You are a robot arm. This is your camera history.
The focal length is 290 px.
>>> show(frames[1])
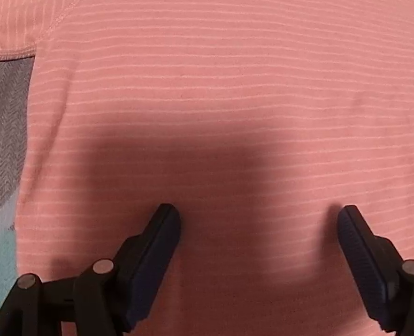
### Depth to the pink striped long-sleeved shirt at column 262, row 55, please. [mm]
Around 126 mm

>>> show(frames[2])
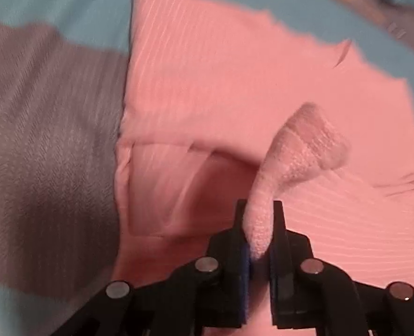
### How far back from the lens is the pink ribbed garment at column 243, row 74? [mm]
Around 222 mm

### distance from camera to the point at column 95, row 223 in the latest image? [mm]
Around 146 mm

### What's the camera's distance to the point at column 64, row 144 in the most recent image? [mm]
Around 153 mm

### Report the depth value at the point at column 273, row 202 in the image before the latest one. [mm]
Around 115 mm

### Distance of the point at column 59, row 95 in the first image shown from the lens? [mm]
Around 115 mm

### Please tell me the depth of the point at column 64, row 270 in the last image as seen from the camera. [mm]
Around 130 mm

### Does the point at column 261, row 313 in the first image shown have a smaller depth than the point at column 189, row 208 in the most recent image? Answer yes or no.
Yes

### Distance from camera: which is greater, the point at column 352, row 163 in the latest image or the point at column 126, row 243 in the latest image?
The point at column 352, row 163 in the latest image

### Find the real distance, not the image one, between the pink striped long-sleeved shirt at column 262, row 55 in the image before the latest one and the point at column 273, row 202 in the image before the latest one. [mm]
Around 68 mm

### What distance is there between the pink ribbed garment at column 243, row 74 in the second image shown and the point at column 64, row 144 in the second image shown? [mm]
Around 147 mm

